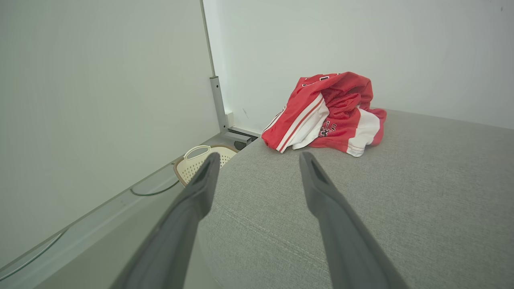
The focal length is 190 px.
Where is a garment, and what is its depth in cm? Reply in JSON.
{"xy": [329, 114], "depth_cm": 39.1}
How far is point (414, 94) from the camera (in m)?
0.607
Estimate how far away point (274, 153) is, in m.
0.389
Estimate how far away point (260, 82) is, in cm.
91.6
